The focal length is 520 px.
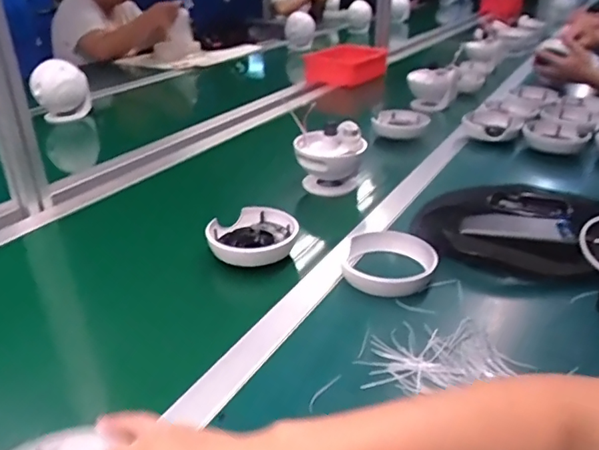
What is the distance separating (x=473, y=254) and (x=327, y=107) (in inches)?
36.90

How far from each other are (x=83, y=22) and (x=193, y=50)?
1.267 ft

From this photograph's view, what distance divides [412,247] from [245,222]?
23.5cm

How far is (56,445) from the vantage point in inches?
14.12

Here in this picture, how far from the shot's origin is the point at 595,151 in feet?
3.450

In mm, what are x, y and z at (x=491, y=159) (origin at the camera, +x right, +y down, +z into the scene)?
(360, -123, 985)

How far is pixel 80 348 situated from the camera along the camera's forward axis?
3.147 ft

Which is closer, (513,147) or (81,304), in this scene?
(81,304)

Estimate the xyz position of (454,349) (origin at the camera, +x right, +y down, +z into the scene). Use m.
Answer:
(0.158, 0.126, 0.534)

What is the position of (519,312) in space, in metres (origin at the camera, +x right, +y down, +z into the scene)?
(0.255, 0.101, 0.606)

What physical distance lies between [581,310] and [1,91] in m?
0.801

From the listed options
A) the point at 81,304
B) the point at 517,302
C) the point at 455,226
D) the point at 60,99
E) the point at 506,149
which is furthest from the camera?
the point at 60,99

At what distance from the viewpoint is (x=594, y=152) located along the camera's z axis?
105.5 cm

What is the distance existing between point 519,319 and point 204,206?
585mm

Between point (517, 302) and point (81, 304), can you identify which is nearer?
point (517, 302)

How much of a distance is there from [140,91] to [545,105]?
1254 millimetres

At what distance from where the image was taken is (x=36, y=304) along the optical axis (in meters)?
0.918

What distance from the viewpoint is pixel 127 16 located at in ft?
6.705

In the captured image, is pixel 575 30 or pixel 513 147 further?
pixel 575 30

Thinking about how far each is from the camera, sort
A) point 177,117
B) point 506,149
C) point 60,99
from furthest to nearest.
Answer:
point 177,117, point 60,99, point 506,149

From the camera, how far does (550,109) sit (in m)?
1.123

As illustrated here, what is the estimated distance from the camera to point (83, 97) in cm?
126.8

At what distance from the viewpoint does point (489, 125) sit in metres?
1.101
